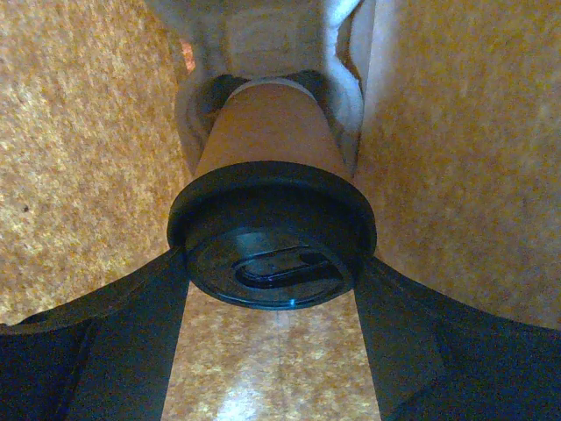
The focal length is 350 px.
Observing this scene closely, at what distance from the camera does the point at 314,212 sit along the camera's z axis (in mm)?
123

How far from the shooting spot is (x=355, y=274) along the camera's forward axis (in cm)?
13.3

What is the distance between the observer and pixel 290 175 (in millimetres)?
123

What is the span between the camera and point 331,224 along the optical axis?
127mm

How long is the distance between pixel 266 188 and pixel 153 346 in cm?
9.3

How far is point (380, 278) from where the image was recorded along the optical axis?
0.12 meters

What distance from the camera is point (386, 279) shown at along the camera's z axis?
118mm

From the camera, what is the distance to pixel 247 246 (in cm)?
12.1

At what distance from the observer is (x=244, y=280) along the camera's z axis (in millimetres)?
104

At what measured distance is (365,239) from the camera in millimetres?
143

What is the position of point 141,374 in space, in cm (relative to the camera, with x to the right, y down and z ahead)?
(-1.2, 1.4, 3.0)

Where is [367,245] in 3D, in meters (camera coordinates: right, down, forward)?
(0.039, 0.013, 0.144)

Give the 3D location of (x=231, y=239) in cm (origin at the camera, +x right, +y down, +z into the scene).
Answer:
(-1.4, 0.9, 11.8)
